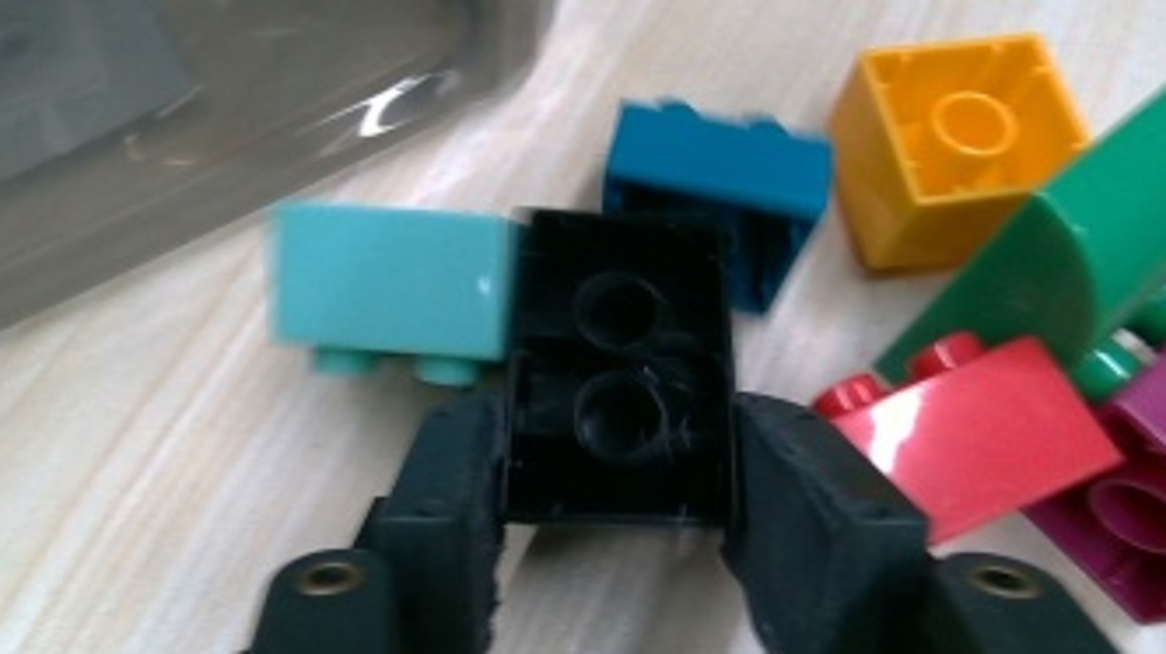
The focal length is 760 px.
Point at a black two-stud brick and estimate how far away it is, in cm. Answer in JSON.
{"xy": [618, 351], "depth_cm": 9.5}
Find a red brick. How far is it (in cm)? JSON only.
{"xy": [978, 435], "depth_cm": 9.5}
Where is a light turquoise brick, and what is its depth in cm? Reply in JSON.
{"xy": [390, 285], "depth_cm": 10.3}
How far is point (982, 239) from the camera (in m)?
0.127
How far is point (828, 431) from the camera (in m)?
0.085
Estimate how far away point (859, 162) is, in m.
0.132
